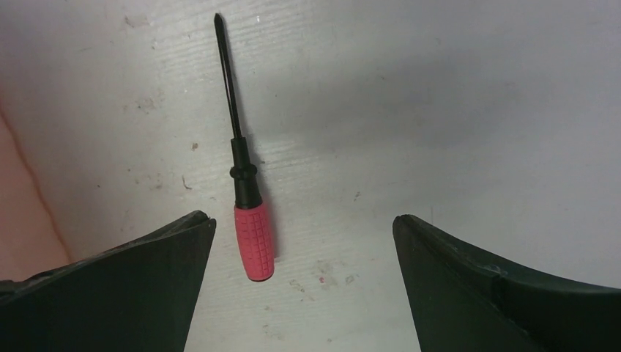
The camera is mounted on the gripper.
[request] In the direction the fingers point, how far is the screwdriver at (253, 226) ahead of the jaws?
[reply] 20 millimetres
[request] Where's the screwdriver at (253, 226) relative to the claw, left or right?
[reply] left
